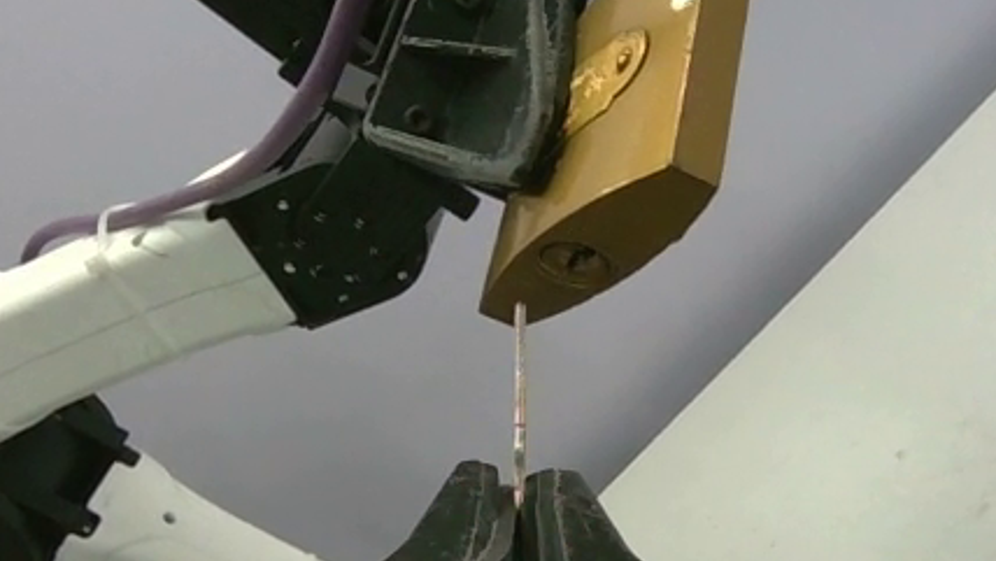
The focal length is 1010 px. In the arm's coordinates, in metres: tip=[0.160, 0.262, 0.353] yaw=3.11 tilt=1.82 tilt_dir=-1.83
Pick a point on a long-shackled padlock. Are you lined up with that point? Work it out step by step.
Long-shackled padlock: at (589, 226)
Spot straight below the gripper: below the image
Gap right in the image ≈ 0.028 m
Gap up in the image ≈ 0.028 m
Image right, in the arm's axes = (cos(yaw), sin(yaw)) = (cos(3.11), sin(3.11)) = (-1.000, 0.032)
Image up, in the arm's axes = (-sin(yaw), cos(yaw)) = (-0.032, -1.000)
Move = gap right · image right + gap up · image up = 0.028 · (-1.000, 0.032) + 0.028 · (-0.032, -1.000) = (-0.029, -0.027) m
Target = tip + move = (0.160, 0.262) + (-0.029, -0.027) = (0.131, 0.235) m
Length of the move = √((-0.029)² + (-0.027)²) = 0.040 m
Lined up (within 0.02 m)? 0.040 ≥ 0.02, so no
